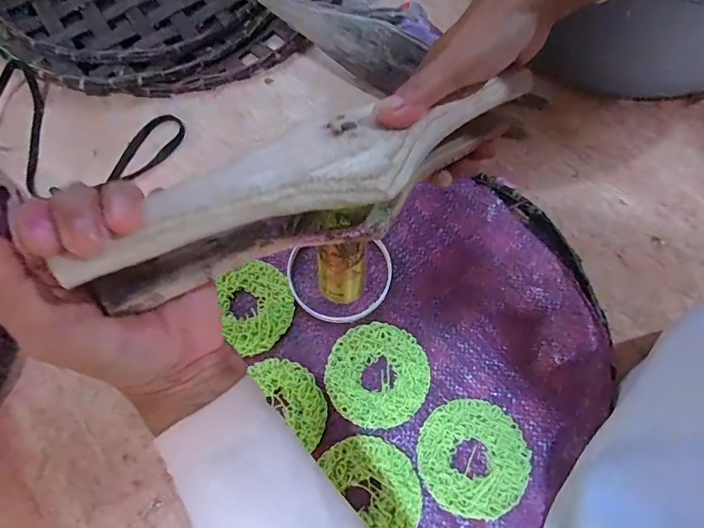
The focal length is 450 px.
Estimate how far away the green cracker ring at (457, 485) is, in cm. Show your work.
Opposite edges: (474, 398), (474, 519)
Actual span ≈ 8.9 cm
Span in the image = 519 - 398 = 121 px
Depth = focal length · actual span / span in the image = 450 · 8.9 / 121 = 33.1 cm
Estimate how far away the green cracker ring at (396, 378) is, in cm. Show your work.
Opposite edges: (377, 321), (377, 429)
Actual span ≈ 8.6 cm
Span in the image = 429 - 321 = 108 px
Depth = focal length · actual span / span in the image = 450 · 8.6 / 108 = 35.8 cm
